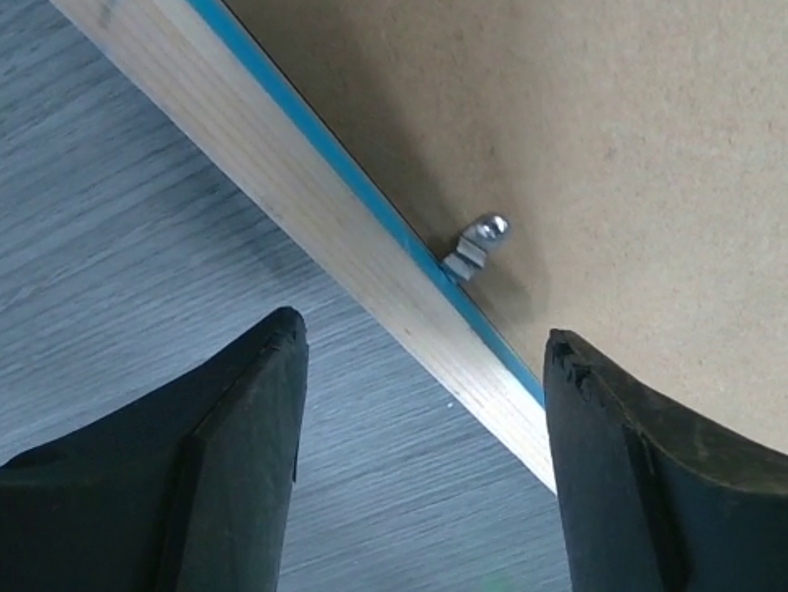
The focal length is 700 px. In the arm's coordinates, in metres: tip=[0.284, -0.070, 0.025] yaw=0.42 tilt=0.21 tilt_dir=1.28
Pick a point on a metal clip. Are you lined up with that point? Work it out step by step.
Metal clip: at (484, 233)
Spot straight below the gripper: (424, 333)
Error right in the image ~ 0.015 m
Error up in the image ~ 0.016 m
Image right, in the arm's axes = (cos(yaw), sin(yaw)) = (cos(0.42), sin(0.42)) = (0.913, 0.408)
Image up, in the arm's axes = (-sin(yaw), cos(yaw)) = (-0.408, 0.913)
Move = error right * image right + error up * image up = 0.015 * (0.913, 0.408) + 0.016 * (-0.408, 0.913) = (0.007, 0.021) m
Goal = tip + move = (0.284, -0.070) + (0.007, 0.021) = (0.291, -0.049) m
Distance to move = sqrt(0.007**2 + 0.021**2) = 0.022 m
Lined up (within 0.02 m)? 0.022 >= 0.02, so no
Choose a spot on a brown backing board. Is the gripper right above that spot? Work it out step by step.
Brown backing board: at (757, 69)
Spot straight below the gripper: (424, 333)
Error right in the image ~ 0.066 m
Error up in the image ~ 0.052 m
Image right, in the arm's axes = (cos(yaw), sin(yaw)) = (cos(0.42), sin(0.42)) = (0.913, 0.408)
Image up, in the arm's axes = (-sin(yaw), cos(yaw)) = (-0.408, 0.913)
Move = error right * image right + error up * image up = 0.066 * (0.913, 0.408) + 0.052 * (-0.408, 0.913) = (0.039, 0.074) m
Goal = tip + move = (0.284, -0.070) + (0.039, 0.074) = (0.323, 0.004) m
Distance to move = sqrt(0.039**2 + 0.074**2) = 0.084 m
Lined up (within 0.02 m)? 0.084 >= 0.02, so no
